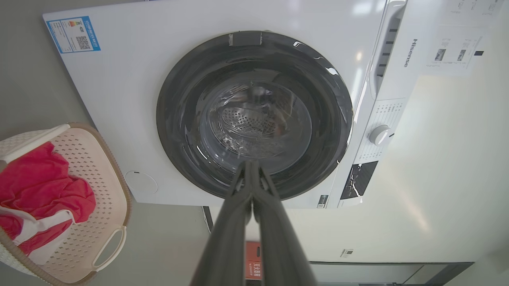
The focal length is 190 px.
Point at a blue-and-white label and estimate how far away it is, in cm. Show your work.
Position in the image: (71, 30)
Edges: (71, 18), (75, 52)
Size in pixels = √((75 − 71)² + (52 − 18)²) = 34 px
Real size ≈ 7.0 cm
Distance from the camera = focal length × real size / size in pixels = 190 × 7.0 / 34 = 39.1 cm
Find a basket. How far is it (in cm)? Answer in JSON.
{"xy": [69, 268], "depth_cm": 37.7}
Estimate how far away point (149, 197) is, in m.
0.690
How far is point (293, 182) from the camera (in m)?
0.576
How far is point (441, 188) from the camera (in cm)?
96.7
